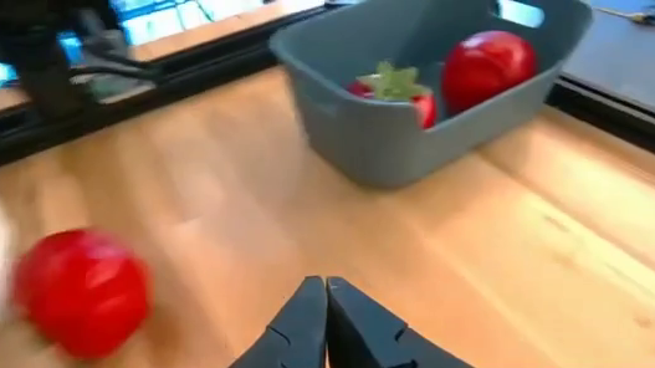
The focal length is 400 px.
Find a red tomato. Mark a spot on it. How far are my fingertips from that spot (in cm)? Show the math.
Where the fingertips would meet: pixel (331, 294), depth: about 10.9 cm
Red tomato: pixel (78, 275), depth: about 19.1 cm
Forward = object depth - fingertip depth = 19.1 - 10.9 = 8.2 cm
Right of the fingertips: about -11.2 cm
Down from the fingertips: about 0.5 cm
Straight-line distance = sqrt(forward^2 + right^2 + down^2) = sqrt(8.2^2 + (-11.2)^2 + 0.5^2) = 13.9 cm
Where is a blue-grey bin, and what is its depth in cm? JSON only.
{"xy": [366, 134], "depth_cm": 25.6}
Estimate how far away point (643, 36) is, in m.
2.121
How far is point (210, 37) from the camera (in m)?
0.515
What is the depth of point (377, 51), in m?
0.369
